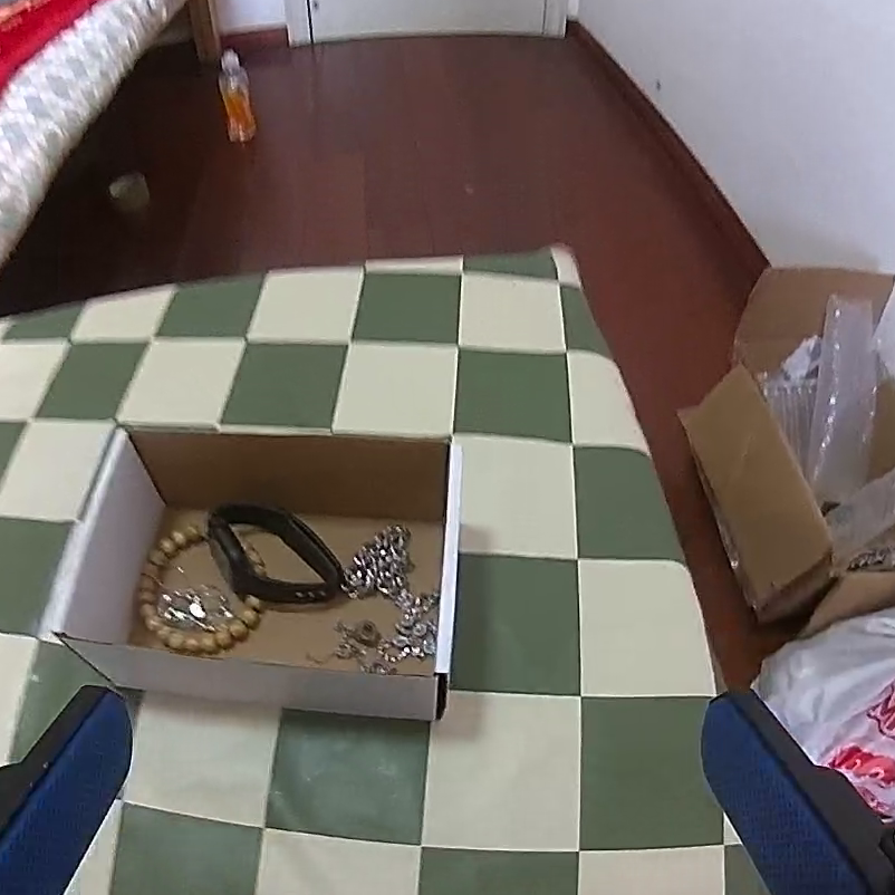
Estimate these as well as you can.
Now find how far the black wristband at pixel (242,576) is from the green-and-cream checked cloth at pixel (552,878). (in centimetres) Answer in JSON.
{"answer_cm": 22.0}
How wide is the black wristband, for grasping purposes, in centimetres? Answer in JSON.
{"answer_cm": 6.9}
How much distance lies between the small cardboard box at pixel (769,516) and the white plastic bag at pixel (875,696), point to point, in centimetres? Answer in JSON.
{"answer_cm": 25.2}
